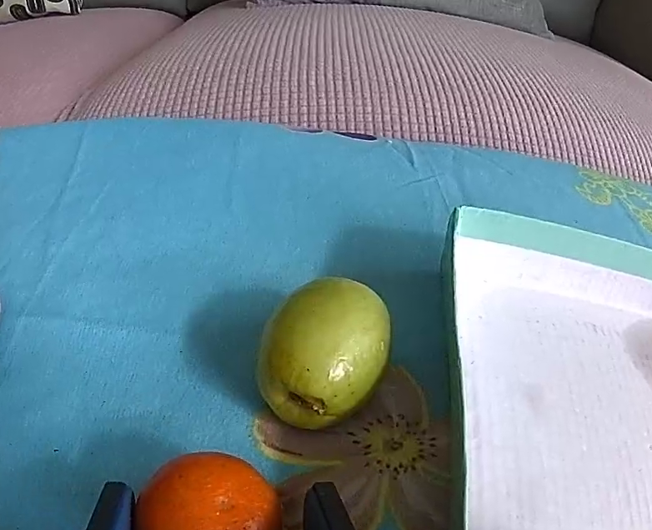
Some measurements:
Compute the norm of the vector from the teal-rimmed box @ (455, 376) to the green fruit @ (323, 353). 3.8 centimeters
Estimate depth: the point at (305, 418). 14.0 centimeters
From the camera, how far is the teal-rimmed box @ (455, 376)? 13.7 centimeters
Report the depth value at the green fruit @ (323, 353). 13.6 centimeters
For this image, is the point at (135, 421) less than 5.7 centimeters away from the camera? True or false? false
